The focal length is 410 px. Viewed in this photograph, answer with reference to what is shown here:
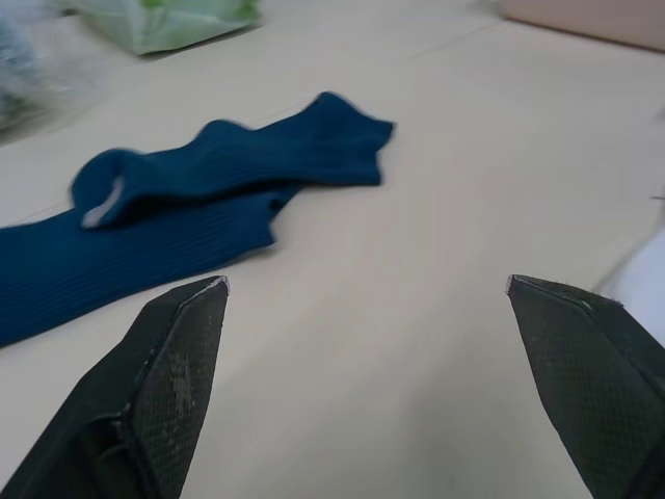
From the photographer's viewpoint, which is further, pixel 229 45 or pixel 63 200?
pixel 229 45

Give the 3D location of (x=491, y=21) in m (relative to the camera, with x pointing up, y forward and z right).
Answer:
(0.249, 0.442, 0.175)

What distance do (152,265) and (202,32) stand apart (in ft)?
1.02

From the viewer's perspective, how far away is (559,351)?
0.08 m

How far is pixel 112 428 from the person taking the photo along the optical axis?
55 mm

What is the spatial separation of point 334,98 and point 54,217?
187 millimetres

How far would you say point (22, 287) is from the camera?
187 millimetres

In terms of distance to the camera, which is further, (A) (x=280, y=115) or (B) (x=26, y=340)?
(A) (x=280, y=115)

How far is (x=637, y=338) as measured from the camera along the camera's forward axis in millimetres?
65

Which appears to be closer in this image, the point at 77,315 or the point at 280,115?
the point at 77,315

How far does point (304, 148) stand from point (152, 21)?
0.740ft

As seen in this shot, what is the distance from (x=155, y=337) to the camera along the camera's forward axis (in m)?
0.07

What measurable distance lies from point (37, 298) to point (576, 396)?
0.21 meters

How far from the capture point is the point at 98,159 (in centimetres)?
22.3

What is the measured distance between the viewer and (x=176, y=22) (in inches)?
14.95

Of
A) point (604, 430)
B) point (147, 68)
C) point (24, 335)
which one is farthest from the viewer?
point (147, 68)

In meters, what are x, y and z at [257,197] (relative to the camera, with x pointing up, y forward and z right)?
(0.027, 0.213, -0.039)

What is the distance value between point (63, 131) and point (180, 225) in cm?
19.9

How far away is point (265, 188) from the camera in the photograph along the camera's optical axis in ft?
0.75

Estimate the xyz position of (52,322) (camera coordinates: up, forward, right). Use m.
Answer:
(-0.032, 0.176, -0.122)

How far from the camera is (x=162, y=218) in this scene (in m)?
0.21

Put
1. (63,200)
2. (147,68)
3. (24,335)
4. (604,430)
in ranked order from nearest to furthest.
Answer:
(604,430), (24,335), (63,200), (147,68)
